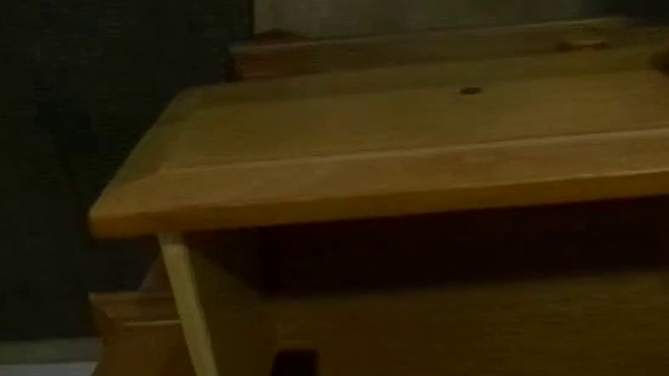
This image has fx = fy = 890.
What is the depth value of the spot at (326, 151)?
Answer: 0.369 meters
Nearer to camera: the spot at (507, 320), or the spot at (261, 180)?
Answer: The spot at (261, 180)
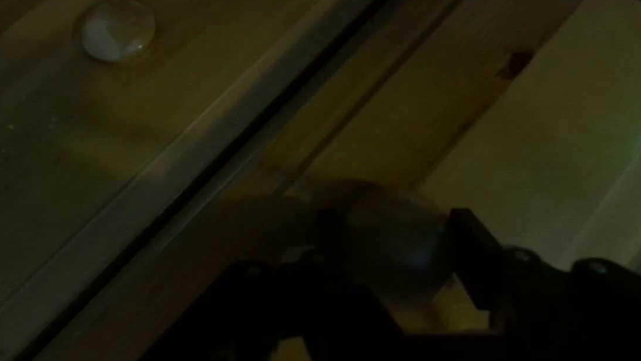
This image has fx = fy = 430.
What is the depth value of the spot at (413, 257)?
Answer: 0.162 meters
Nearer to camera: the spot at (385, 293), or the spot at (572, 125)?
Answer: The spot at (385, 293)
